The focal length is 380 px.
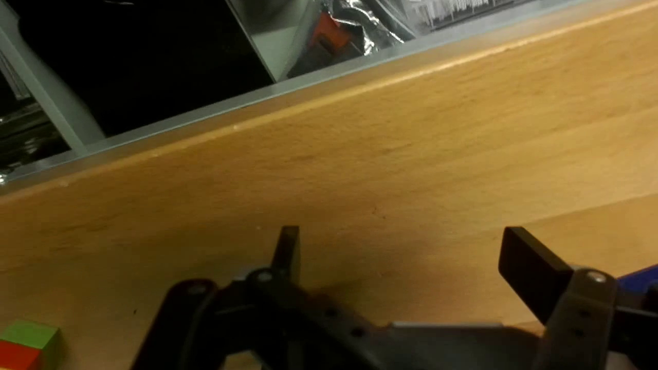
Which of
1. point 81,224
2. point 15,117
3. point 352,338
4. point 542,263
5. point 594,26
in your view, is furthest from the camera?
point 15,117

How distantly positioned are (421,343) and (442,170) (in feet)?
0.495

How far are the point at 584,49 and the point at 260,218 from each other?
0.664ft

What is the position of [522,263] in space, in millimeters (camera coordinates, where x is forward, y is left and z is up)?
(142, -72, -29)

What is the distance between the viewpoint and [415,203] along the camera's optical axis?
9.32 inches

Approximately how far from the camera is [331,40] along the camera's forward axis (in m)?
0.298

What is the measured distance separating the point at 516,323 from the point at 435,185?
144mm

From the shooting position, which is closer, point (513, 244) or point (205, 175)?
point (513, 244)

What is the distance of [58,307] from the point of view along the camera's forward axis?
28.8 cm

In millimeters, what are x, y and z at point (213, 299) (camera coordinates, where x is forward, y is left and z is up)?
(104, 32, -31)

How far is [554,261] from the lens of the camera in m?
0.127

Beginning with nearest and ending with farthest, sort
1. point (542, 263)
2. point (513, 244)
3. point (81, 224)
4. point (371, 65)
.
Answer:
point (542, 263), point (513, 244), point (371, 65), point (81, 224)

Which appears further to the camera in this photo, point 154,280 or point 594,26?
point 154,280

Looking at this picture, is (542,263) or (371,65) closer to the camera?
(542,263)

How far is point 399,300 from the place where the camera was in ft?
0.918

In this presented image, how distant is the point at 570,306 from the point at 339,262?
17.8 cm

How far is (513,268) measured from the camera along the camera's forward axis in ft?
0.488

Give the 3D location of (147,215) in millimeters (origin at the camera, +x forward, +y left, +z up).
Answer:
(245, 119, -19)

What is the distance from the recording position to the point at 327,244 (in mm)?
255

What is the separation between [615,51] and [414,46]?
105 mm

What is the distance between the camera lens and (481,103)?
204mm

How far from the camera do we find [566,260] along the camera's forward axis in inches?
10.17

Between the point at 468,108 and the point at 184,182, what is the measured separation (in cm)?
17.2
